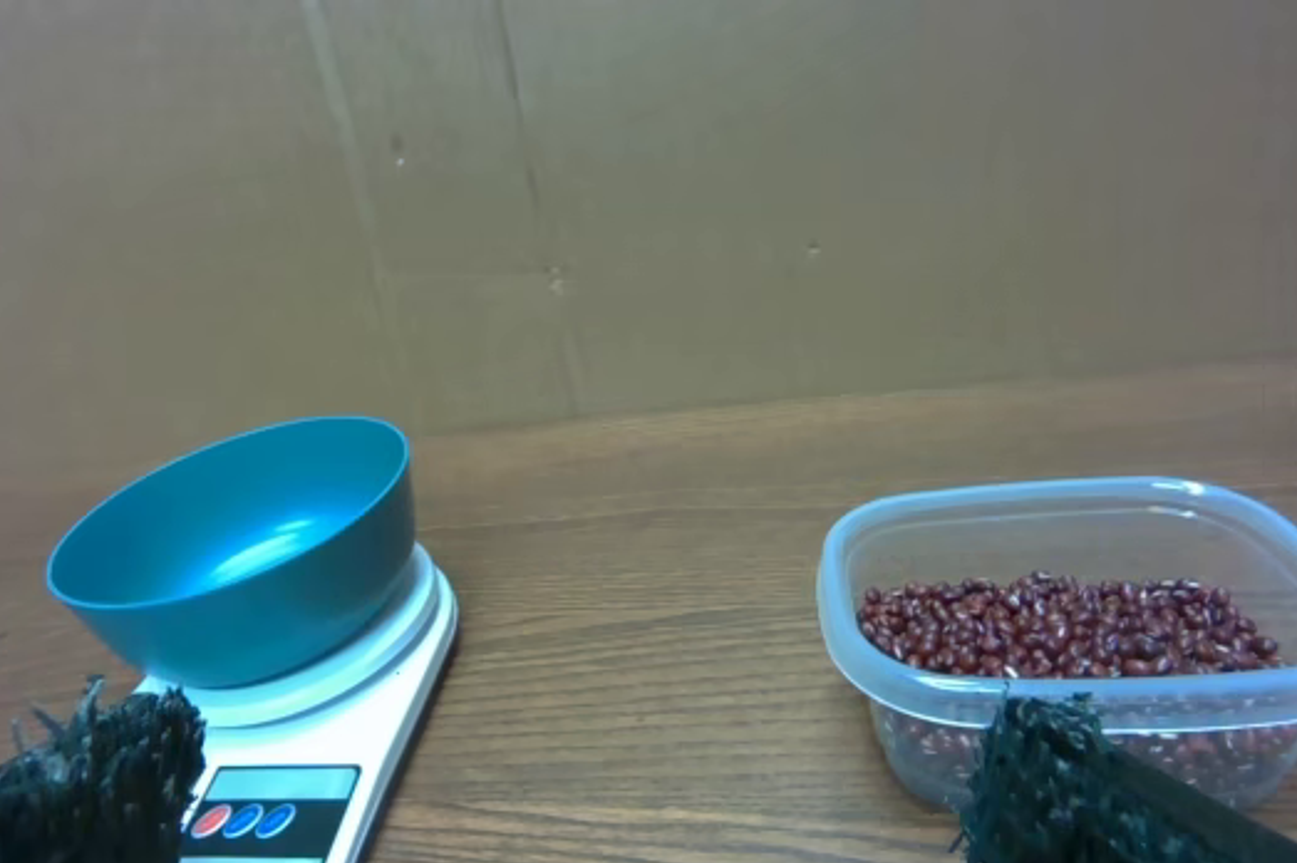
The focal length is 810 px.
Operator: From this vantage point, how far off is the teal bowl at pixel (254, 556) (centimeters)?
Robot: approximately 44.7 cm
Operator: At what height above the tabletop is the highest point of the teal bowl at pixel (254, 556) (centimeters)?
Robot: approximately 10.3 cm
